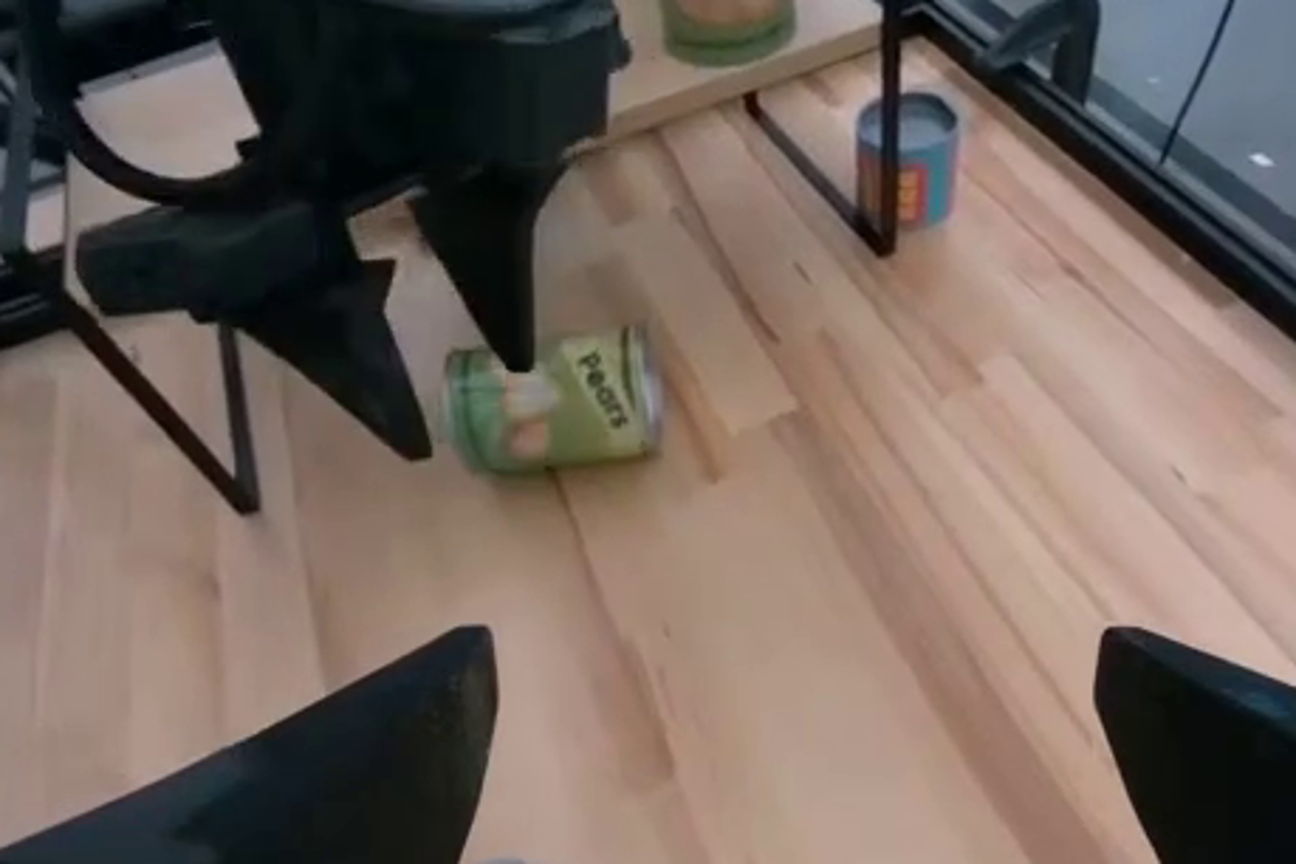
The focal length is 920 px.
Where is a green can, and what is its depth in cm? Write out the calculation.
Position in the image: (571, 413)
Edge pixels: (447, 418), (660, 387)
Span in the image = √((660 − 447)² + (418 − 387)²) = 215 px
Physical span ≈ 10.6 cm
Depth = focal length × physical span ÷ span in the image = 920 × 10.6 ÷ 215 = 45.4 cm
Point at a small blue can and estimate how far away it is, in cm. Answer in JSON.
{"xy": [930, 117], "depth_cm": 55.0}
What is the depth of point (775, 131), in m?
0.660
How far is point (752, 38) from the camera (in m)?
0.429
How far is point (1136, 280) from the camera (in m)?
0.529
